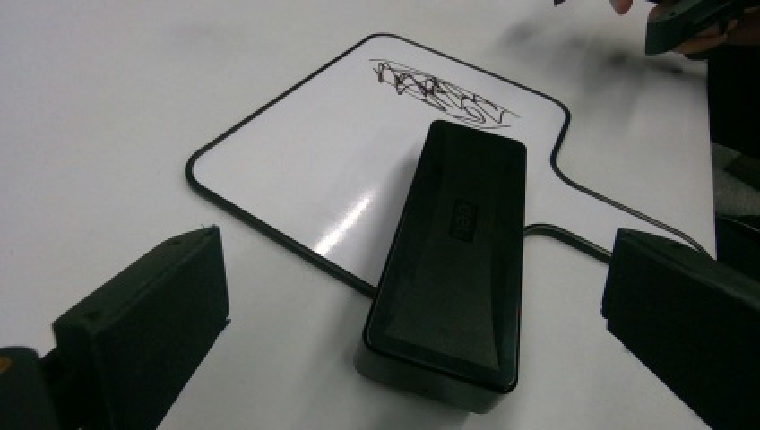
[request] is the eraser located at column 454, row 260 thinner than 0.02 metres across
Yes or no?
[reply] no
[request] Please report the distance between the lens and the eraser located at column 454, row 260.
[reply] Approximately 13.9 centimetres.
